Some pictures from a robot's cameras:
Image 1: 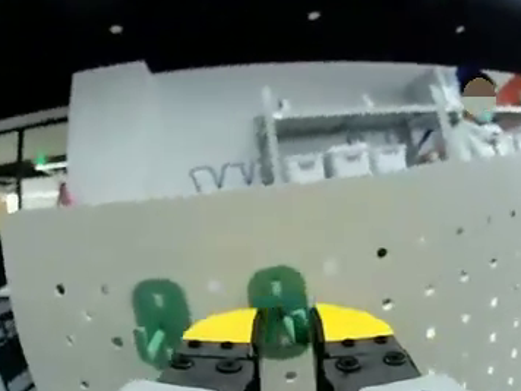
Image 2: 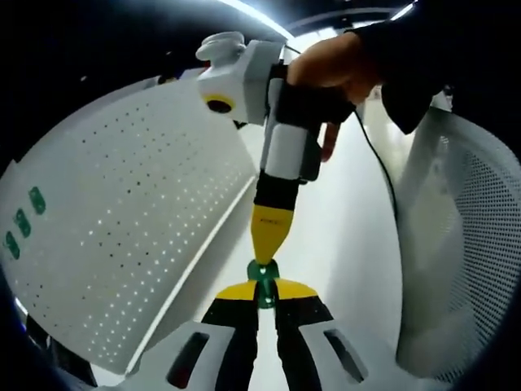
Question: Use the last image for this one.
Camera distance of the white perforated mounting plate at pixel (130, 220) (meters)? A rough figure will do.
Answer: 0.23 m, roughly.

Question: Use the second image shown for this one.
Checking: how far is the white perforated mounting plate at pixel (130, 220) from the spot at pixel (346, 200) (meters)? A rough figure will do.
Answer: Straight line: 0.39 m.

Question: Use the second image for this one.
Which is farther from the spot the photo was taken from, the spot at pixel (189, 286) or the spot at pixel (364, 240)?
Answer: The spot at pixel (189, 286).

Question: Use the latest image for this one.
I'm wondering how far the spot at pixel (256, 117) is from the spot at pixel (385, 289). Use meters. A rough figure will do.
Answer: Around 0.24 m.

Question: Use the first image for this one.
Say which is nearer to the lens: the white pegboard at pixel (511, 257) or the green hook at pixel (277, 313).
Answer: That's the green hook.

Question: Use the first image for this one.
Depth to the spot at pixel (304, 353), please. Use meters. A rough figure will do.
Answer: That's 0.13 m.

